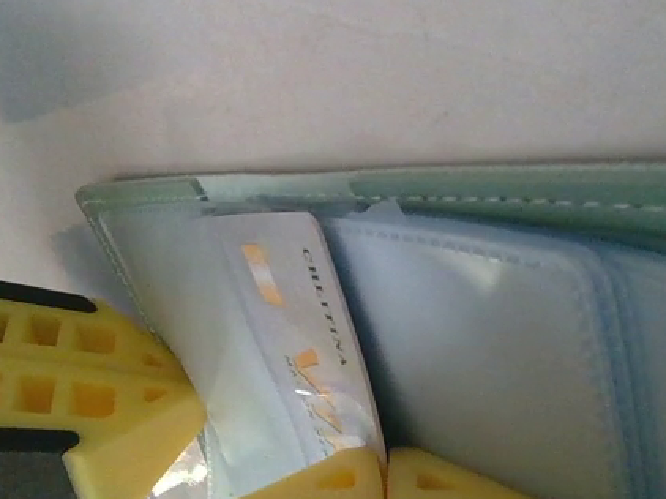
**I want the one farther from the camera, point <467, 127> or point <130, 52>. Answer in a sentence.**
Looking at point <467, 127> and point <130, 52>, the one further back is point <130, 52>.

**In this image, which is closer: point <357, 457> or point <529, 308>? Answer in a sentence.**
Weighing point <357, 457> against point <529, 308> for camera distance, the nearer is point <529, 308>.

**How far into the scene is point <246, 299>, counting from the camera? In millimetres, please. Tell me briefly.**
The image puts point <246, 299> at a depth of 117 millimeters.

**Would you say point <385, 376> lies more than 40 millimeters from where the camera is?**
Yes

**How far is point <357, 457> to point <246, 299>? In millimetres, please. Tell me briefly.**
Going straight from point <357, 457> to point <246, 299> covers 42 millimeters.

**What's the distance to point <254, 345> from the camera position? In millimetres, please. Answer in a sentence.**
From where the picture was taken, point <254, 345> is about 123 millimeters away.

